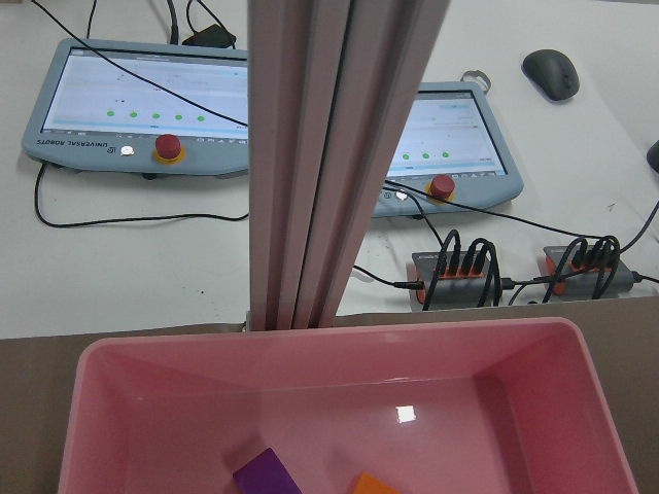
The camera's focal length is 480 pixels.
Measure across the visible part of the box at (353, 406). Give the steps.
True span: about 34.2 cm
Edges: (72, 406), (605, 406)
Span in pixels = 605 - 72 = 533 px
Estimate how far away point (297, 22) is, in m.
0.169
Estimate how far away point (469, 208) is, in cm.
57.1
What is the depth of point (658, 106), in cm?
66.7
